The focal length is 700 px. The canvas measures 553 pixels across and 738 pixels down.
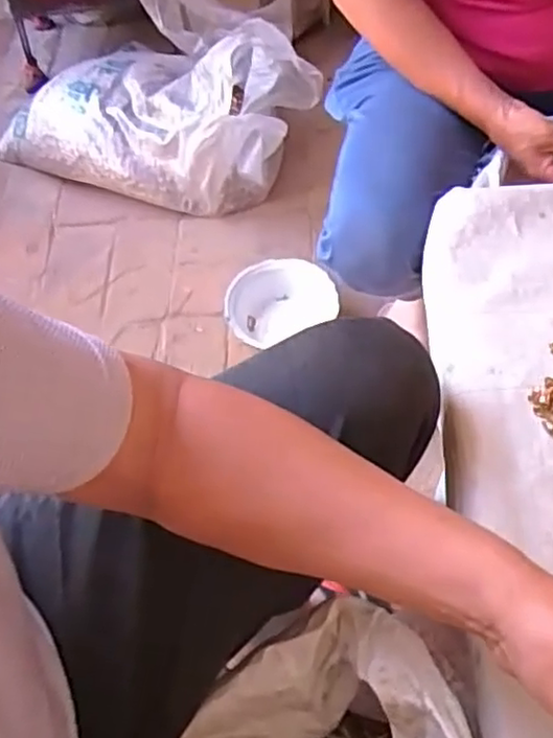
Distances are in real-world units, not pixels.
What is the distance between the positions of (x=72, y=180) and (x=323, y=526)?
3.559ft

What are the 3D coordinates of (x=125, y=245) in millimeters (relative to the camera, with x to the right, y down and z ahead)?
(-265, -222, 1259)

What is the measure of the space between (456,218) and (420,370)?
229mm

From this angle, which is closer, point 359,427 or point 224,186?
point 359,427

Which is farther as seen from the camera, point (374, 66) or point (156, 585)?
point (374, 66)

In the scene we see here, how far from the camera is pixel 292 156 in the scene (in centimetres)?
134.3

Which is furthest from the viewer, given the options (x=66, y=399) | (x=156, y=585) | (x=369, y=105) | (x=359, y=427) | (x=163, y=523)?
(x=369, y=105)

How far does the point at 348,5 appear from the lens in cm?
76.3

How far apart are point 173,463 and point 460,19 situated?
0.625 metres

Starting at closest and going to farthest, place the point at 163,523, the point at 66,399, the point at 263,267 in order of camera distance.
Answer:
the point at 66,399 < the point at 163,523 < the point at 263,267

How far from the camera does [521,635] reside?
0.348 meters

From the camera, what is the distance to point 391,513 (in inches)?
15.33

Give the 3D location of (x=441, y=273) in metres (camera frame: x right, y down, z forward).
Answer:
(0.156, -0.090, 0.642)

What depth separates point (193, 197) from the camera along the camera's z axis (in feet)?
3.993

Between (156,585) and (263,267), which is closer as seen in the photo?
(156,585)

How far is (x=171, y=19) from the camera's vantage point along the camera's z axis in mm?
1306

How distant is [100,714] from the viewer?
55.3cm

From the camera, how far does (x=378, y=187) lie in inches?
28.91

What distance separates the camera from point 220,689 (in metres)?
0.508

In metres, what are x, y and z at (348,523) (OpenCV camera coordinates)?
(0.041, 0.086, 0.392)

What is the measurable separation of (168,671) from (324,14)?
4.283ft

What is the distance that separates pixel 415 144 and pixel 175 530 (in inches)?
19.97

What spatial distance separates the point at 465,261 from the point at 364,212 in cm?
13.4
